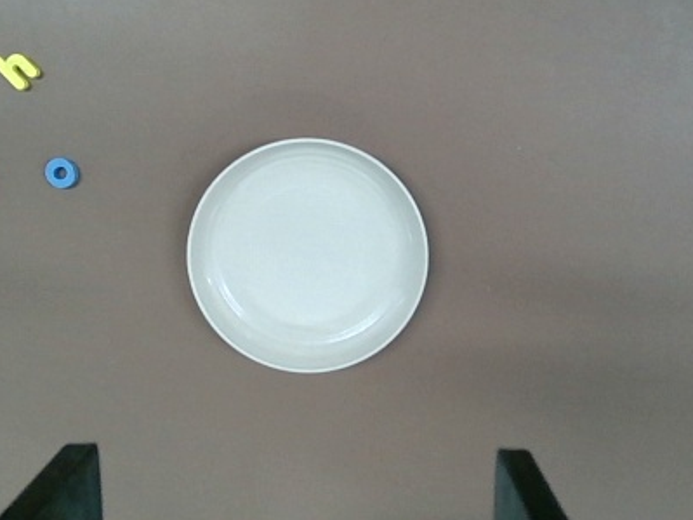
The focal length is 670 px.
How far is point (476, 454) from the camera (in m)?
0.612
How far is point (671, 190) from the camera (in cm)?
56.7
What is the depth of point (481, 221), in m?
0.572
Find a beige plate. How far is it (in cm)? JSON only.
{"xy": [310, 253], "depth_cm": 57.1}
